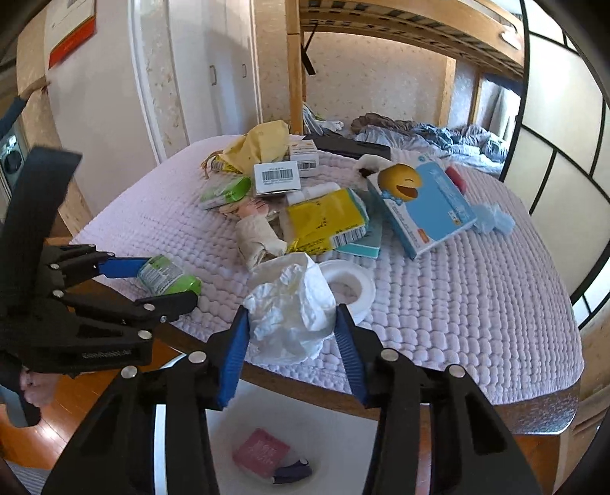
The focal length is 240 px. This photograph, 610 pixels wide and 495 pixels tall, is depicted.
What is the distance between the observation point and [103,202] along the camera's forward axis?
76.9 centimetres

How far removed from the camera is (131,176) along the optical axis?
688 mm

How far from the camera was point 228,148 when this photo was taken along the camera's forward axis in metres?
0.292

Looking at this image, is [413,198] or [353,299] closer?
[353,299]

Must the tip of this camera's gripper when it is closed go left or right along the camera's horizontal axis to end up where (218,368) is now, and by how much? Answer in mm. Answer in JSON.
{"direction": "left", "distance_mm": 26}

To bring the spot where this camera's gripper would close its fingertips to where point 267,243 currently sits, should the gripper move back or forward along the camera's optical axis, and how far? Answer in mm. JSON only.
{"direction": "forward", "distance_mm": 40}

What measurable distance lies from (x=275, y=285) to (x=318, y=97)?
2600 millimetres

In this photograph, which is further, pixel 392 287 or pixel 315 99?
pixel 315 99

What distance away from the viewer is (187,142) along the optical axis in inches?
33.43

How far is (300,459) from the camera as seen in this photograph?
30.9 centimetres

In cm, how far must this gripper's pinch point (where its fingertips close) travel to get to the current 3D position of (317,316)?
3.2

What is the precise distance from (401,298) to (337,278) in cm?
5.3

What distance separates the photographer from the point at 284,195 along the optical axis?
0.751ft

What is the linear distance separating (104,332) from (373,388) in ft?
0.395

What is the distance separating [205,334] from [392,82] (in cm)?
276.6

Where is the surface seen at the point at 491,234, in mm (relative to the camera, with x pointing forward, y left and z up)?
(204, -235, 27)

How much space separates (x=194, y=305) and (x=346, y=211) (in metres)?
0.139

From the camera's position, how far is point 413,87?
179.8 centimetres

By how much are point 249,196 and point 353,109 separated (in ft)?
8.257

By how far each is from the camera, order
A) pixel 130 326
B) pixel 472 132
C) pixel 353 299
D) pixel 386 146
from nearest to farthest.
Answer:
pixel 130 326, pixel 353 299, pixel 386 146, pixel 472 132

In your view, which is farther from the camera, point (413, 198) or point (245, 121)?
point (245, 121)

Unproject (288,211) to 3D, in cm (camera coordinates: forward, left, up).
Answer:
(21.0, 0.4, 4.1)

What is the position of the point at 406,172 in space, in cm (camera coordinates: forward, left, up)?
(19.4, -10.8, 8.1)

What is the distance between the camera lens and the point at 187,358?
73 mm

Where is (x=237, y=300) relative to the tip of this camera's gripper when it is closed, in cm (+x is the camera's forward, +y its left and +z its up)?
(4.1, 4.2, 0.4)

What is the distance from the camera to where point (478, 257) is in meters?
0.182

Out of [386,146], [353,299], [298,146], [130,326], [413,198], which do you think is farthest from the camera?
[386,146]
